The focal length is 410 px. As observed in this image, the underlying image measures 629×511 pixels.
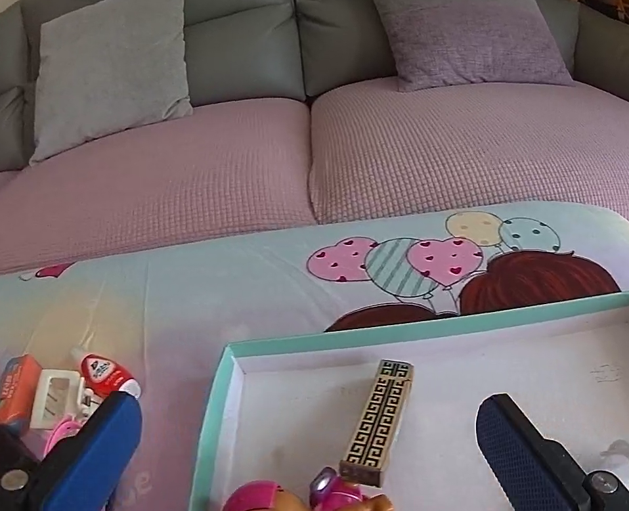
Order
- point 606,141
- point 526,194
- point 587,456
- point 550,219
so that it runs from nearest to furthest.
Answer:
point 587,456 → point 550,219 → point 526,194 → point 606,141

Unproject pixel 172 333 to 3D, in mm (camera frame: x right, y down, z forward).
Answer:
(-109, 60, 293)

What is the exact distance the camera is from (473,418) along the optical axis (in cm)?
20.2

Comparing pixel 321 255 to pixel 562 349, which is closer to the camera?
pixel 562 349

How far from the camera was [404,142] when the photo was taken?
507mm

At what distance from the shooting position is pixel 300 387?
24.0 cm

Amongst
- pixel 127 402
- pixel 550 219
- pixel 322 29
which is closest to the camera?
pixel 127 402

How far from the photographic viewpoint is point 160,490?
19.6 centimetres

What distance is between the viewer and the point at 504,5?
66.3 centimetres

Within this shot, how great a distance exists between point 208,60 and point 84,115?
296 millimetres

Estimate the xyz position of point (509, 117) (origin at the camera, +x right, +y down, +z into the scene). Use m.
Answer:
(0.294, -0.211, 0.537)

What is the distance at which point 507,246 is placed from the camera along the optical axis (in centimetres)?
31.4

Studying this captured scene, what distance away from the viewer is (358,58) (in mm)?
805

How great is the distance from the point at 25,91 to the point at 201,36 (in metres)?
0.56

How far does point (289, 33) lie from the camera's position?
0.84m

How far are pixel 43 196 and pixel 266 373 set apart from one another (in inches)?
22.52

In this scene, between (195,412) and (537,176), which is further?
(537,176)

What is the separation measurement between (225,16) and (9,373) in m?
0.89

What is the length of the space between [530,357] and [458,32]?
2.229 ft

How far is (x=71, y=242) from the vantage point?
0.45 meters

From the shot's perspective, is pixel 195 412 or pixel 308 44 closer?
pixel 195 412

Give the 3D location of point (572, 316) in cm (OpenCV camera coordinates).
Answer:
(16.8, 3.7, 22.1)

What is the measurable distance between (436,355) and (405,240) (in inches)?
5.16
